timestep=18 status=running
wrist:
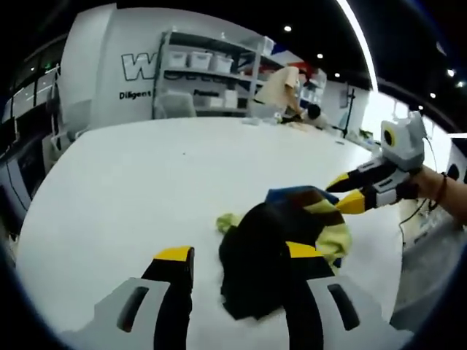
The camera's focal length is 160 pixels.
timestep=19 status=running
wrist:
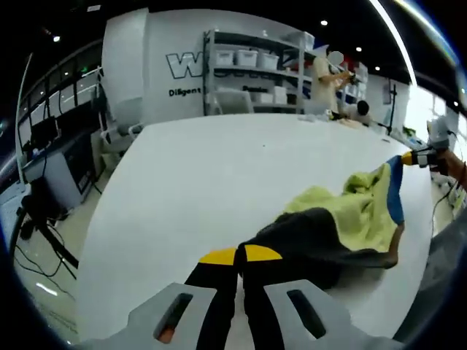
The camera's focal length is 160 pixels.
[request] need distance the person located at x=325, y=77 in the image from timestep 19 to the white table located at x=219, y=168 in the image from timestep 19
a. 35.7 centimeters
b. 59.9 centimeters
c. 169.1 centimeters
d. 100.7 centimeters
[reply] c
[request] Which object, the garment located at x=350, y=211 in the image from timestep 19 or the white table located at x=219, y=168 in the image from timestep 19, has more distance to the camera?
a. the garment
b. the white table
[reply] b
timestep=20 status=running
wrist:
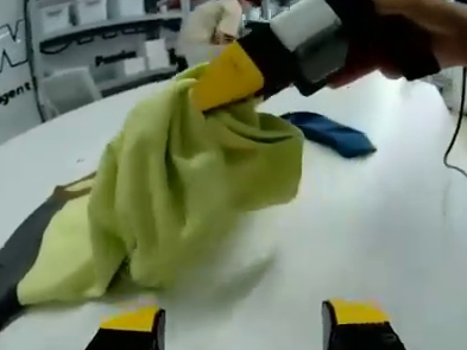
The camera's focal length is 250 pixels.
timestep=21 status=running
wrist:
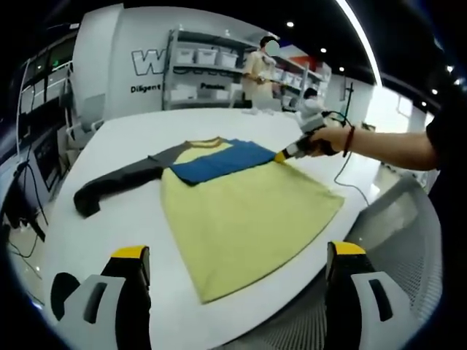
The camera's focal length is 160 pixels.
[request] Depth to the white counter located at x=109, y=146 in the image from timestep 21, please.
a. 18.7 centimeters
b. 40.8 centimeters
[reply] b
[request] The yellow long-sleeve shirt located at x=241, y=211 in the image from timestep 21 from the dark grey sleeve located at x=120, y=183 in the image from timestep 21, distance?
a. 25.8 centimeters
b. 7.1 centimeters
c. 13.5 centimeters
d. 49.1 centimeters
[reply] a
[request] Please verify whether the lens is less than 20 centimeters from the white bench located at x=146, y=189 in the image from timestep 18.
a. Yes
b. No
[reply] b
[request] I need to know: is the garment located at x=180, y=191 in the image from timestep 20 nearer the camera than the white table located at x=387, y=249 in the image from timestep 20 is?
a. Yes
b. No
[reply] a
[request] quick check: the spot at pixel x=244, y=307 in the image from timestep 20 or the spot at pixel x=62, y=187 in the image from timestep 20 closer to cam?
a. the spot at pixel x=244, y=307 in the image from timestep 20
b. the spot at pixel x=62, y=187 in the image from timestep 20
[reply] a
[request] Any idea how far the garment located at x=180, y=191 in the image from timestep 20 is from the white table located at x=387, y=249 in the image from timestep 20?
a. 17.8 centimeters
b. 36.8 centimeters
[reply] a
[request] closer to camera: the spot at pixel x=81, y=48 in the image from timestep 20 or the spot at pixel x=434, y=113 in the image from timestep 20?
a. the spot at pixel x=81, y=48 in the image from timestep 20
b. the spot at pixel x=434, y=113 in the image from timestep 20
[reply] b
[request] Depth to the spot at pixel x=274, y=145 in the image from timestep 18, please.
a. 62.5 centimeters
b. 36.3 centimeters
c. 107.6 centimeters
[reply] a
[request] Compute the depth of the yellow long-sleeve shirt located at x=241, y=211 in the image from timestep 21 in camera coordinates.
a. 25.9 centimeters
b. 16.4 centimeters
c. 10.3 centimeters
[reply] a
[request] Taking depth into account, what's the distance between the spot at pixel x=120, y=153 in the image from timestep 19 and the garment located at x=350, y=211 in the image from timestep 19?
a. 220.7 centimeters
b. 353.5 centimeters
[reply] a
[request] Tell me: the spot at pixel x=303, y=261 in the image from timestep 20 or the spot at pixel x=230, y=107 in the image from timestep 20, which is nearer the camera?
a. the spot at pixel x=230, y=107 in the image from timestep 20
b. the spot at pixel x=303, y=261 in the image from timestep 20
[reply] a
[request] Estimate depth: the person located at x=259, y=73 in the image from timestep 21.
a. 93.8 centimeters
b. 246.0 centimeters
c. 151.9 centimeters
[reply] c
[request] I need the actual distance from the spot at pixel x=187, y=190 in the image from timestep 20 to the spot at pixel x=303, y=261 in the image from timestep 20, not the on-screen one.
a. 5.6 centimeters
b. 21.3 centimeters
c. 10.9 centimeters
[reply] c
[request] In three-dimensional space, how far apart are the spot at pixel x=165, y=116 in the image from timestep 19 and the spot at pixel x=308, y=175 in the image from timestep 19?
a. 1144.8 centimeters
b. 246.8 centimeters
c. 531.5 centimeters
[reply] b
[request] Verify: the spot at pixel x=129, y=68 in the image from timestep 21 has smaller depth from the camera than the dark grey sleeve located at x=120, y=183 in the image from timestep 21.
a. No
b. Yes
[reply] a
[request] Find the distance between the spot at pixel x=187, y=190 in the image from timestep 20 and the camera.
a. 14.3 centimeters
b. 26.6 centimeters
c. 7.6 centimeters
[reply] a
